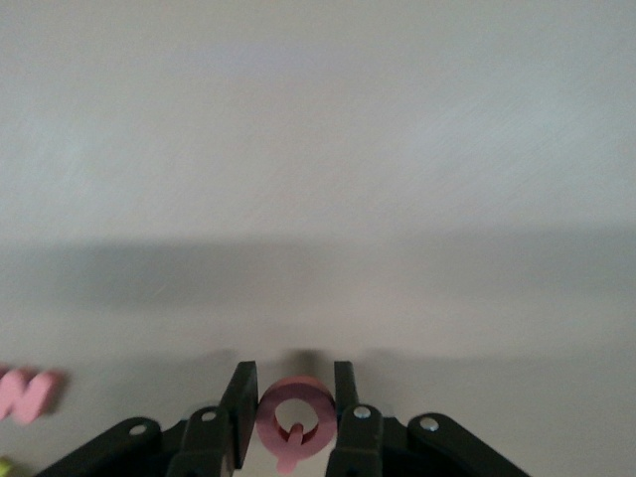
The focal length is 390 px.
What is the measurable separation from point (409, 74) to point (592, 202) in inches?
3.93

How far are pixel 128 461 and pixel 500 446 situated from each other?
0.16 m

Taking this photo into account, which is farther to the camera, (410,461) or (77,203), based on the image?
(77,203)

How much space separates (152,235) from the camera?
0.18m

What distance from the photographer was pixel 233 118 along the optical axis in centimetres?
17.3

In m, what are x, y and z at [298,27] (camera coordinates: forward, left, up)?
(0.169, 0.010, 0.094)

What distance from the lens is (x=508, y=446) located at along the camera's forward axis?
0.595ft

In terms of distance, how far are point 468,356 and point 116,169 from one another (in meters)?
0.18

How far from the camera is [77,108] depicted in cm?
17.5

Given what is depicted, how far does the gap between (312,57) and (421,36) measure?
4.9 centimetres

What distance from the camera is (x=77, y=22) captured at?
17.2 centimetres

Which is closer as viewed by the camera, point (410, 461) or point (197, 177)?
point (410, 461)

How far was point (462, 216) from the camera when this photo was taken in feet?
0.57

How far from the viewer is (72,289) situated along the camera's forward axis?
0.599 feet

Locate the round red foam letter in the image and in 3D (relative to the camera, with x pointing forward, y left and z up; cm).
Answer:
[294,428], at (15.8, 1.1, -7.8)

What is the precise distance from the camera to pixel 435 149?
0.17 metres

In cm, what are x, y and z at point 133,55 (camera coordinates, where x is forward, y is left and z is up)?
(17.2, 8.4, 8.4)

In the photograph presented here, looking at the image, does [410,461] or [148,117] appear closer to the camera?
[410,461]
